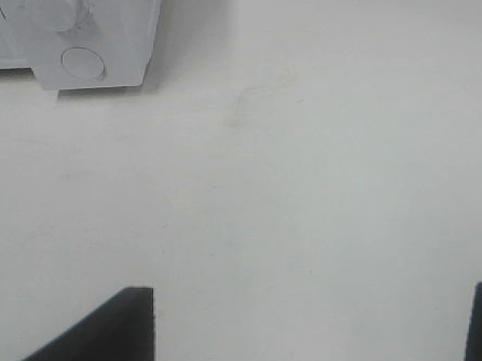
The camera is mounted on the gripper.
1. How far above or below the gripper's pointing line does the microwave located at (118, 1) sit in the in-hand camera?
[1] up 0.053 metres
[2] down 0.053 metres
1
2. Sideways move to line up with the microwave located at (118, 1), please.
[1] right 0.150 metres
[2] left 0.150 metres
2
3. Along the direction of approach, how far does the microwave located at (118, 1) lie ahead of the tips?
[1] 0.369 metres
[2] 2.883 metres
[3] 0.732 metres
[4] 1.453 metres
1
